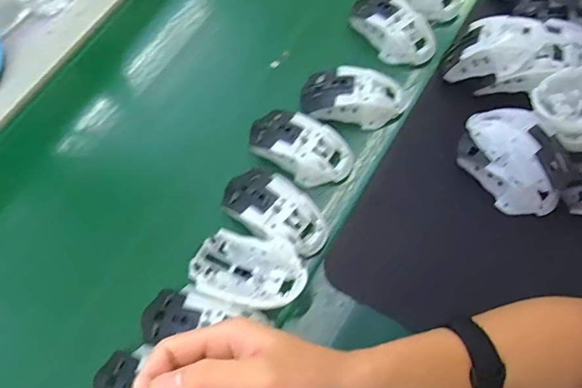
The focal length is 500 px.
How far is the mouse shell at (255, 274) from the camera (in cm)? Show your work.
Edges: (191, 258), (306, 284)
Actual span ≈ 11.3 cm
Apparent span = √((306 - 191)² + (284 - 258)²) = 118 px
Depth = focal length × actual span / apparent span = 500 × 11.3 / 118 = 47.9 cm
